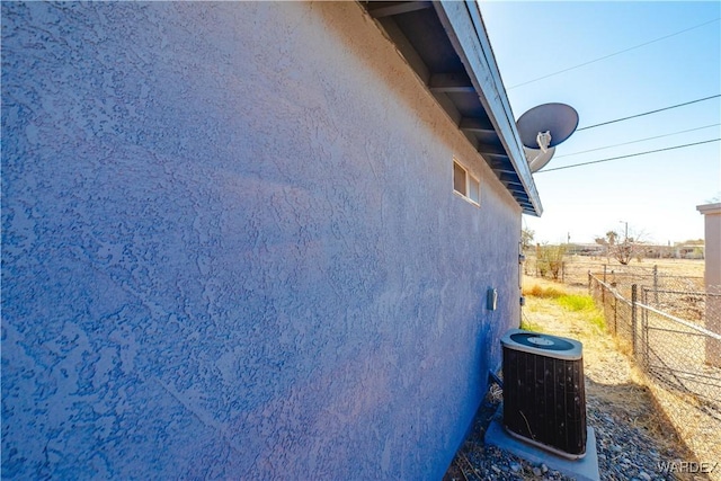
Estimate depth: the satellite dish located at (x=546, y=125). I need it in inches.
Roughly 176.8 in
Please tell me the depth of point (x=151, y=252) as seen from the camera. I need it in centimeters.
Roughly 126.6 cm
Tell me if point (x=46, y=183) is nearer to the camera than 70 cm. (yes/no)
No
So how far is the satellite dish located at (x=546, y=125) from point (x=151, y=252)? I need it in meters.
Roughly 4.685 m
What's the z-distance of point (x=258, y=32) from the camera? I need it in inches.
Roughly 57.6 in
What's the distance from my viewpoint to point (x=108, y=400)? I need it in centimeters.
Roughly 121.1 cm
